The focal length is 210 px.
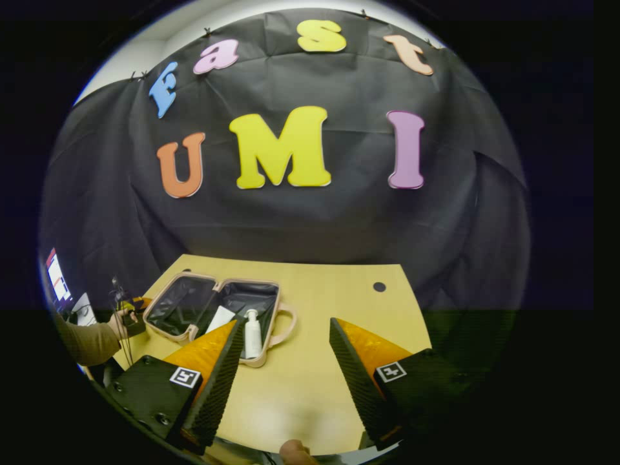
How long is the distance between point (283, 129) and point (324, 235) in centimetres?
47.4

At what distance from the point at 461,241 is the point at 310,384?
92.5cm

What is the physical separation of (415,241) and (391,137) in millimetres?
484

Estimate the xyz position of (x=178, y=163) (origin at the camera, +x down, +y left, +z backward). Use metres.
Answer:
(-0.362, 0.551, -0.750)

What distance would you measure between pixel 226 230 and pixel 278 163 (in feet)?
1.257

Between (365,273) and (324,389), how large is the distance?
535 millimetres

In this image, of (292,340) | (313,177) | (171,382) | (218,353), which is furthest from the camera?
(313,177)

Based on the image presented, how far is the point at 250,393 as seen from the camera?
1.175ft

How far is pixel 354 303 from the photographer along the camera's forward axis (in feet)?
2.206

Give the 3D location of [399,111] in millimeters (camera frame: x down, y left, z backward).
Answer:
(-491, -333, -593)

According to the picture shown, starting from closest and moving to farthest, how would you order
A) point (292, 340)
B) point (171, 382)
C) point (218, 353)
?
point (171, 382) < point (218, 353) < point (292, 340)

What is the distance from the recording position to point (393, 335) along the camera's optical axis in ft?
1.766

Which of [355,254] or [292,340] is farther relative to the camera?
[355,254]

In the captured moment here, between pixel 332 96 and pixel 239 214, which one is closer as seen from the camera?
pixel 332 96

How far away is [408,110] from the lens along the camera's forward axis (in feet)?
1.931

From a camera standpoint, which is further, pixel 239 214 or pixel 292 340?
pixel 239 214

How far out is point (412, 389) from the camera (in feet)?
0.192

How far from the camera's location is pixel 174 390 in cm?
4.9

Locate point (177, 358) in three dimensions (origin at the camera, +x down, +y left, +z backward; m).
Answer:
(0.078, 0.071, -0.080)

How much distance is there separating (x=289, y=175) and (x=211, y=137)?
0.360m

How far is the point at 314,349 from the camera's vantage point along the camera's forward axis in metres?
0.502

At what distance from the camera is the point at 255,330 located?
497 millimetres

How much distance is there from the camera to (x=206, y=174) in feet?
2.458
